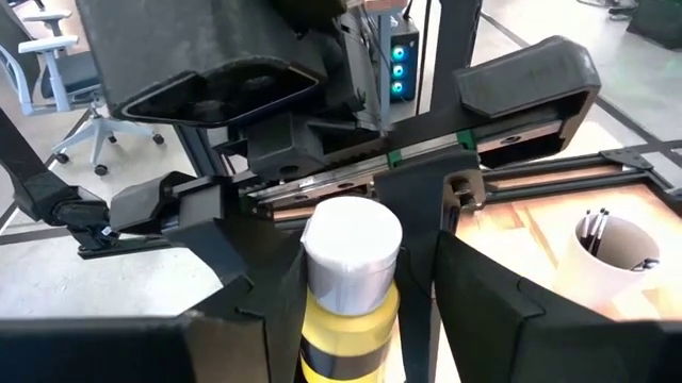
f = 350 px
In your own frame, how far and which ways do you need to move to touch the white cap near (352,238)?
7 millimeters to the left, 13 millimeters up, 17 millimeters back
